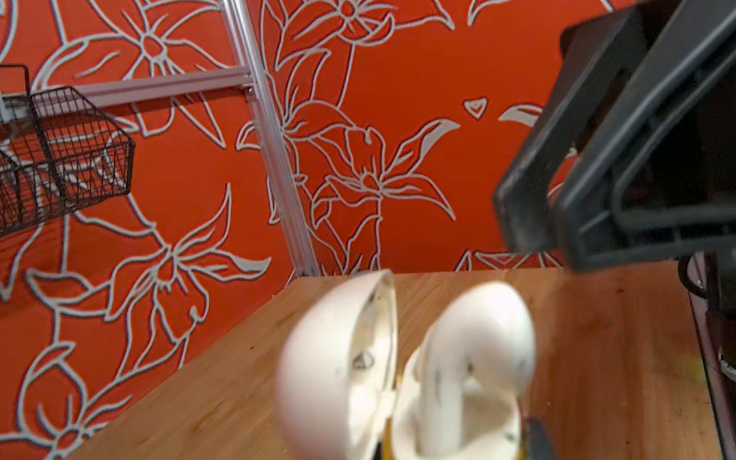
### In this picture, how far from the camera is the surface at 406,242?
approx. 36.4in

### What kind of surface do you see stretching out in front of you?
A brown wooden tabletop

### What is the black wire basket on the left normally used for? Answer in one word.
Storage

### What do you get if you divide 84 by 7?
It's 12

### From where the camera stands, is the small glossy white earbud near 480,335 or the surface at 546,12 closer?
the small glossy white earbud near 480,335

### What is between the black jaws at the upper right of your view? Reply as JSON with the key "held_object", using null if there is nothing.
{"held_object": null}

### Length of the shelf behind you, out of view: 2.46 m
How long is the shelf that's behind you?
The shelf behind me is 2.46 m long.

